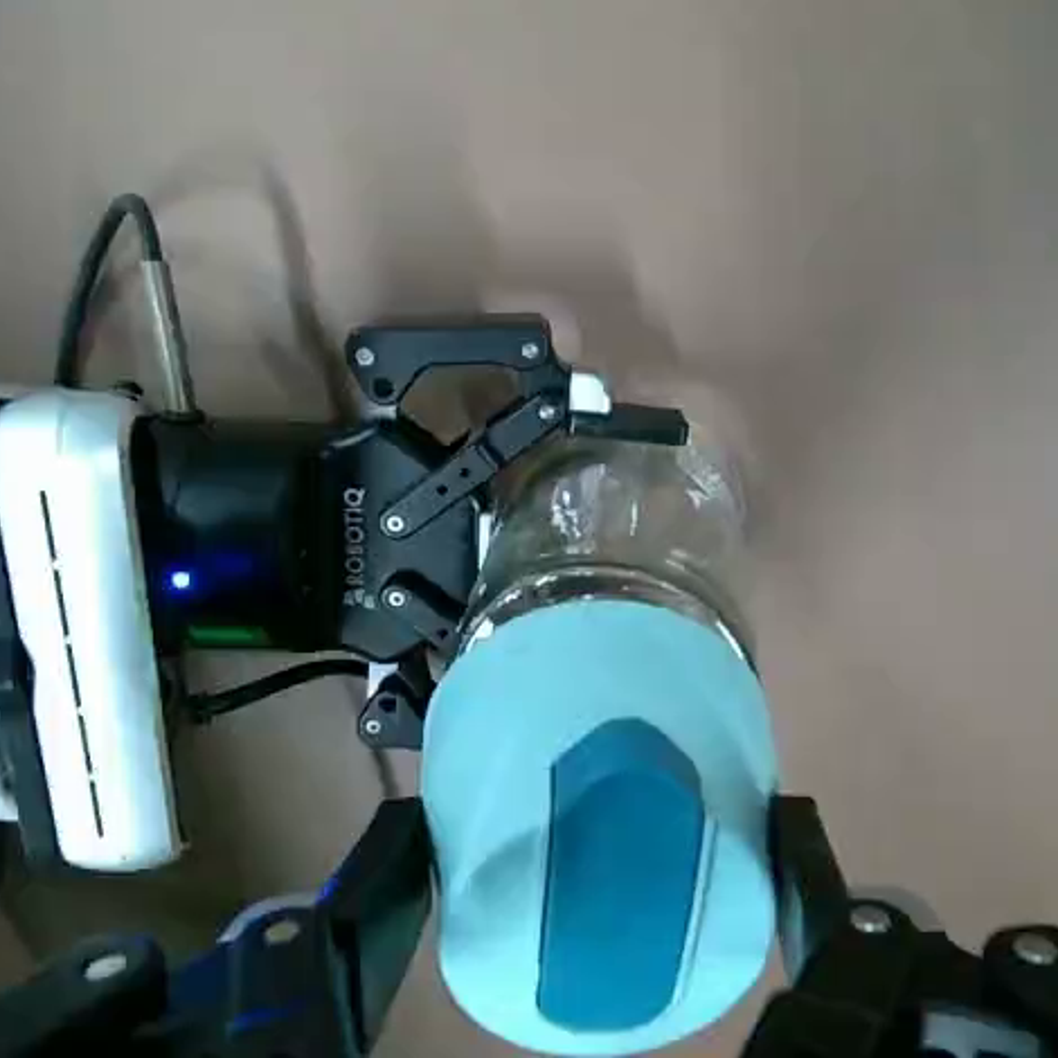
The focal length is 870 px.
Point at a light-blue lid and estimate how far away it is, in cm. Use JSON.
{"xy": [606, 813], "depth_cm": 11.6}
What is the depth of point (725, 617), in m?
0.17
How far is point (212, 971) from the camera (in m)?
0.10
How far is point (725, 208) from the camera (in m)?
0.29
